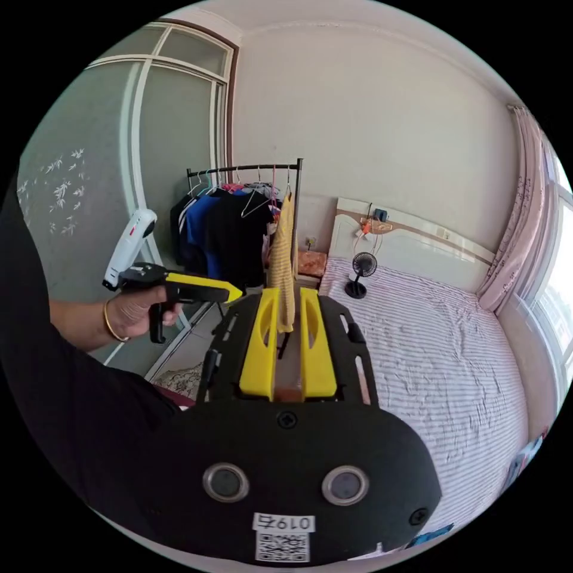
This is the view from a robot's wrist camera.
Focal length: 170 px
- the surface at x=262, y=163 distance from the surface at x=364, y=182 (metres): 1.19
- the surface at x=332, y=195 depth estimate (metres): 1.66
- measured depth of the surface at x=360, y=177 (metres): 1.45
